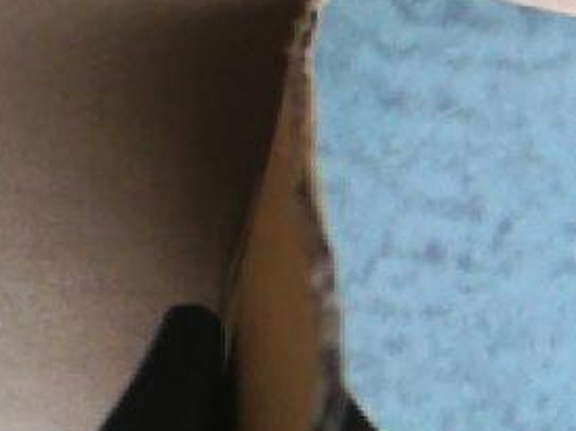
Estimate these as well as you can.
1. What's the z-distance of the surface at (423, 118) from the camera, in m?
It's roughly 0.159 metres from the lens.
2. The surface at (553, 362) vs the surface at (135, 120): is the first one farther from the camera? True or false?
True
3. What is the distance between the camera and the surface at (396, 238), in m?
0.165 metres.
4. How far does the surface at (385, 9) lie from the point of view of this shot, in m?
It's about 0.150 metres away.
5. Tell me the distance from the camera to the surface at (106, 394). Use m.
Its depth is about 0.166 metres.
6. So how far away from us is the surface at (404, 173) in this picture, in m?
Depth: 0.161 metres.
